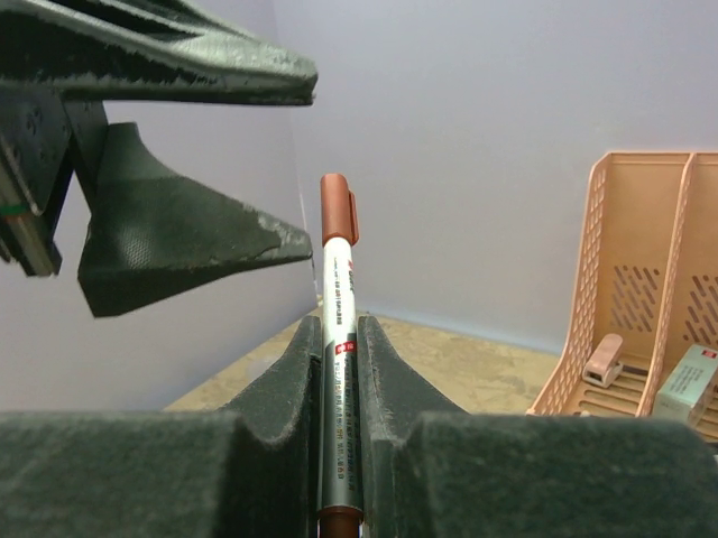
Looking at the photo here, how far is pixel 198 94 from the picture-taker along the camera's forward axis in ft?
0.400

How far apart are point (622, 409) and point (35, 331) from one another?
67.6 centimetres

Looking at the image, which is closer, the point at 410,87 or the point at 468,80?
the point at 468,80

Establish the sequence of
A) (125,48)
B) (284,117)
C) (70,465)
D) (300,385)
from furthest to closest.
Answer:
1. (284,117)
2. (125,48)
3. (300,385)
4. (70,465)

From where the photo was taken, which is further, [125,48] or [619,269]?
[619,269]

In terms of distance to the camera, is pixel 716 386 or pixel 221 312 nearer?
pixel 716 386

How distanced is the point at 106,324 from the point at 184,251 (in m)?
0.525

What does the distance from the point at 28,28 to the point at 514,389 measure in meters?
0.611

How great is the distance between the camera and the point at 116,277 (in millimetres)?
157

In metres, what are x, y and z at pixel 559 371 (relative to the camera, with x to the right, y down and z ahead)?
(0.203, 0.104, 0.497)

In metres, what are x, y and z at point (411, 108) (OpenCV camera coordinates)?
(0.072, -0.225, 0.689)

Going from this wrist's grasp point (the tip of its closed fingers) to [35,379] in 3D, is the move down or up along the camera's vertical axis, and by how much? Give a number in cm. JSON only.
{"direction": "down", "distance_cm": 11.1}

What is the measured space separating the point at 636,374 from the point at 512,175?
0.960ft

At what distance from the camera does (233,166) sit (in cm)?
75.1

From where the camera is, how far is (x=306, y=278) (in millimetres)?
921

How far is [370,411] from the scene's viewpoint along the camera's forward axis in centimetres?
7.9

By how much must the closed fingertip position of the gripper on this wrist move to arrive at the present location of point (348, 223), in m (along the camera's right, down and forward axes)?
(0.001, -0.034, 0.029)

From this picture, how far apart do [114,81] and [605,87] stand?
56.4 cm

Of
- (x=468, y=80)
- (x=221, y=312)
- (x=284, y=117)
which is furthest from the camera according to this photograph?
(x=284, y=117)

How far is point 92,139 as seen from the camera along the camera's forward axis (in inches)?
7.48

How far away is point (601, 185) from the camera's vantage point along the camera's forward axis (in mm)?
550

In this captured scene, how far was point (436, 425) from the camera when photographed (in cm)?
3.4

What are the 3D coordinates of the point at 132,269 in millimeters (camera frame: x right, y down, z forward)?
(-74, 0, 157)

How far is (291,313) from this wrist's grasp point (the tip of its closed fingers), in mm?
753

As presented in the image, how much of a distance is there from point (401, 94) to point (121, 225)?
23.04 inches

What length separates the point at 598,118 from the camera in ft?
1.838

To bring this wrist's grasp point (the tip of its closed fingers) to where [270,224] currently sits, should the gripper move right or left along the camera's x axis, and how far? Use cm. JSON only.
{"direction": "left", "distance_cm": 2.6}
